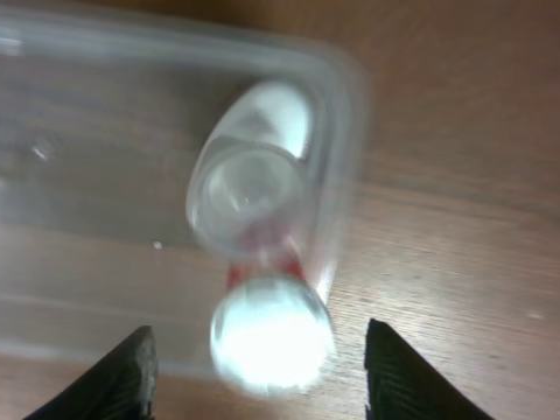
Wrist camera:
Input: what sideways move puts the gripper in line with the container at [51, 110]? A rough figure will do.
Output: Left: 12 cm
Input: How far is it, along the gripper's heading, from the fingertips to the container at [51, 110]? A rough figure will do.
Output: 16 cm
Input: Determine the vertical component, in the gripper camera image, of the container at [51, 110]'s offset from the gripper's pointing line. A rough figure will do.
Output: Up: 3 cm
